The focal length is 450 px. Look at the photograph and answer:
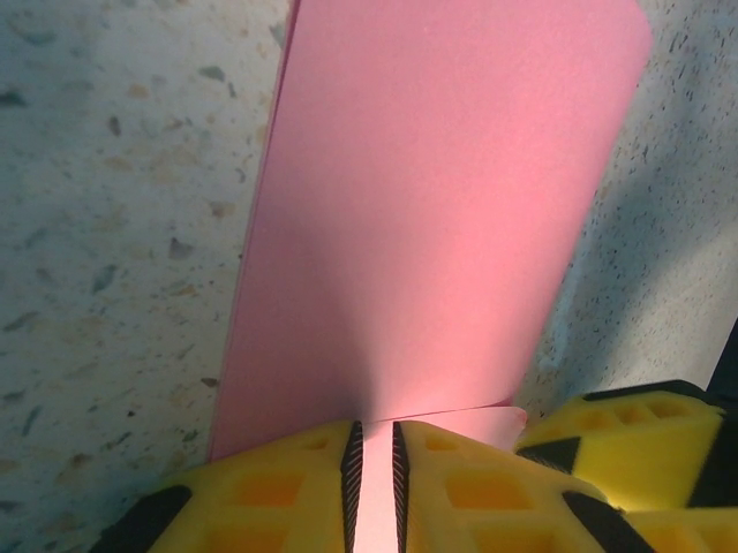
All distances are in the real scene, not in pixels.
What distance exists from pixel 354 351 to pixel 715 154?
215 millimetres

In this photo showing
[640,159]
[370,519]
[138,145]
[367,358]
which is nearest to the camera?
[138,145]

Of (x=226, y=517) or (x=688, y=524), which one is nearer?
(x=226, y=517)

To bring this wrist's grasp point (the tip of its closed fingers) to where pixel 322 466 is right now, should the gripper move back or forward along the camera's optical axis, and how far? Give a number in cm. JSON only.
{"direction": "back", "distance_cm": 2.4}

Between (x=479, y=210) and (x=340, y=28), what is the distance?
0.049 meters

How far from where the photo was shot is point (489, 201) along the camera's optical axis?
0.098 m

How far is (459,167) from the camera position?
0.290 ft

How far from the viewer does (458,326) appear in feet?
0.351

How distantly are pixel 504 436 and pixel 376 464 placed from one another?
61 mm

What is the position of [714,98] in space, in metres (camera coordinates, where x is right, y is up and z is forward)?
(0.138, 0.071, 0.177)

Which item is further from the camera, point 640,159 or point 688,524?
point 640,159

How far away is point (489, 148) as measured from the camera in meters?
0.092

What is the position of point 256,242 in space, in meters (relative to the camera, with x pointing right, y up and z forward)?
(-0.016, 0.005, 0.064)

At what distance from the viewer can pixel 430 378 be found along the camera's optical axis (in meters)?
0.106

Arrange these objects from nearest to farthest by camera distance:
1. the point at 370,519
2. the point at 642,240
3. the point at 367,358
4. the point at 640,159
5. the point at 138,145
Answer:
1. the point at 138,145
2. the point at 367,358
3. the point at 370,519
4. the point at 640,159
5. the point at 642,240

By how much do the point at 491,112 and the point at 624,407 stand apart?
0.117m

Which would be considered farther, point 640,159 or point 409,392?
point 640,159

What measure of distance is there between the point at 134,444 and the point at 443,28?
0.261ft

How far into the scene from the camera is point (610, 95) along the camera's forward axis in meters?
0.119

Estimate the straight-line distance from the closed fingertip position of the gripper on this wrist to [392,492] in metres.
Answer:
0.029

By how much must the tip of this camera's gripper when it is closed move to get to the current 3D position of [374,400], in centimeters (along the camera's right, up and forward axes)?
(0.0, 0.8, 0.1)

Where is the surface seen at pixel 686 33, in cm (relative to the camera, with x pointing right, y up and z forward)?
(9.9, 7.6, 13.9)

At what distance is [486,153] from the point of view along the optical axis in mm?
92

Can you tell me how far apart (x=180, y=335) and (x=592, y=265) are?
13.5 cm

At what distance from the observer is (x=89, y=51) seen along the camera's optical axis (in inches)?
1.75

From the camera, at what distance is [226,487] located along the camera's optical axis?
64 mm

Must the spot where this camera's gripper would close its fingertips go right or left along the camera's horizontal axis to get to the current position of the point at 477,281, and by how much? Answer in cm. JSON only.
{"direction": "right", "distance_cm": 2.4}
